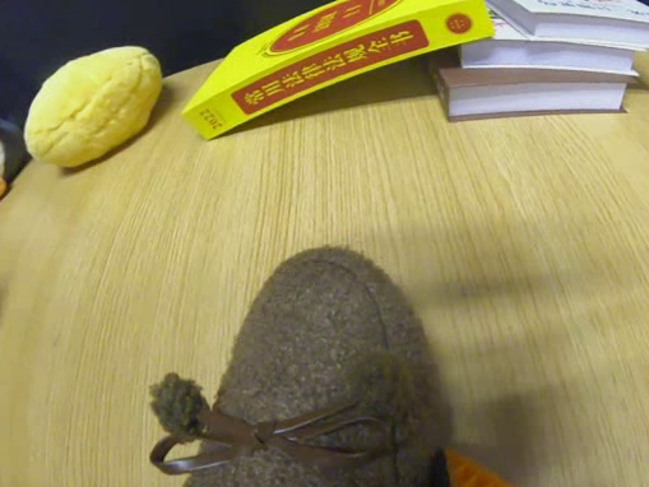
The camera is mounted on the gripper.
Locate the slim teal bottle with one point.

No slim teal bottle in view.

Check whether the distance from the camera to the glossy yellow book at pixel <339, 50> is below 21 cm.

Nope.

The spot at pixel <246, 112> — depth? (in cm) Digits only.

33.7

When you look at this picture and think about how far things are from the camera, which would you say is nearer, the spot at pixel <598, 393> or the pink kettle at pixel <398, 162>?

No pink kettle visible.

